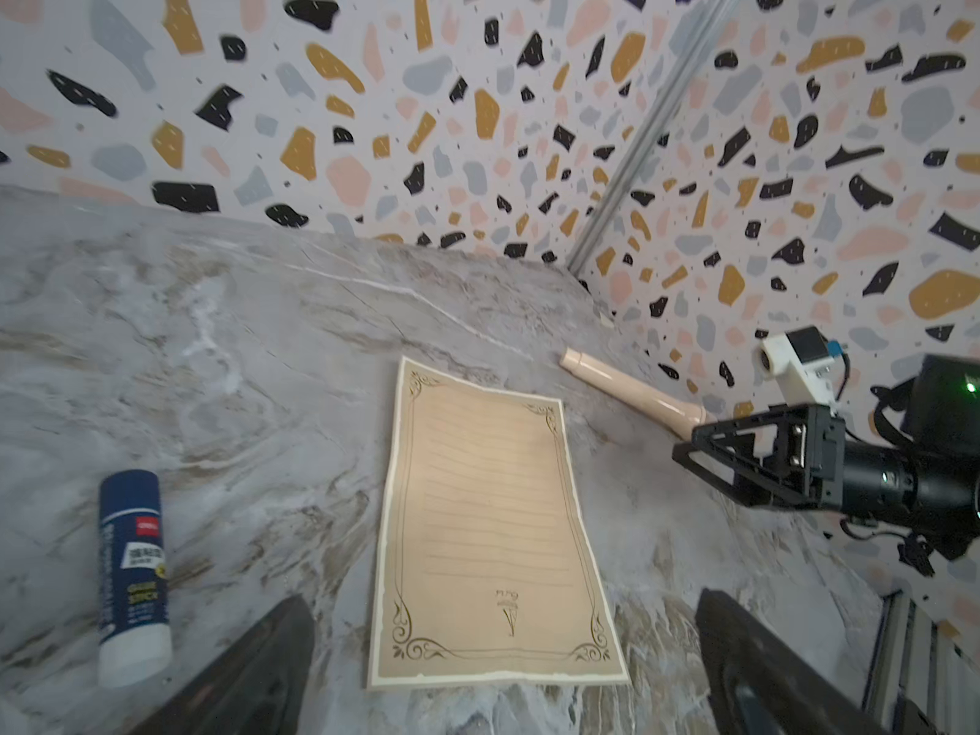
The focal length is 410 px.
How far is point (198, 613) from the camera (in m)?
0.219
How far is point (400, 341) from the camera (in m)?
0.449
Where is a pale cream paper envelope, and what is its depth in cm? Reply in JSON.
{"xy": [492, 606], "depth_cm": 29.2}
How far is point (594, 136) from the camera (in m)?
0.703
